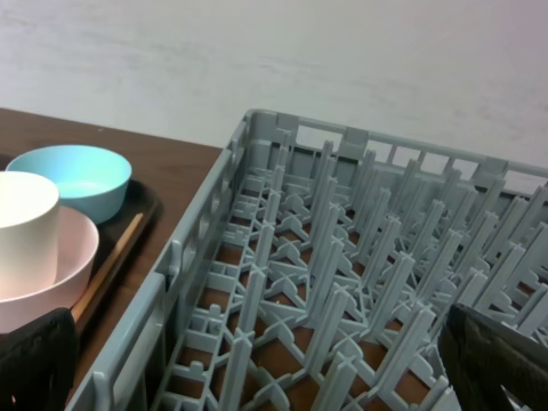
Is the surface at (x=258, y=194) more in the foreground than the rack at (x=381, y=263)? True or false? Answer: False
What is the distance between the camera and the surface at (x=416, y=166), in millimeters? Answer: About 504 millimeters
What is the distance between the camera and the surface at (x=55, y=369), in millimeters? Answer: About 85 millimeters
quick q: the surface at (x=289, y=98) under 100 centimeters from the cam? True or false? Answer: True
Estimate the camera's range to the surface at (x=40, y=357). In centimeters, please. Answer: About 7.9 centimeters
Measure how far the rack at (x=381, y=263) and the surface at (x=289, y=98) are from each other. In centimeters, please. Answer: About 31.4 centimeters
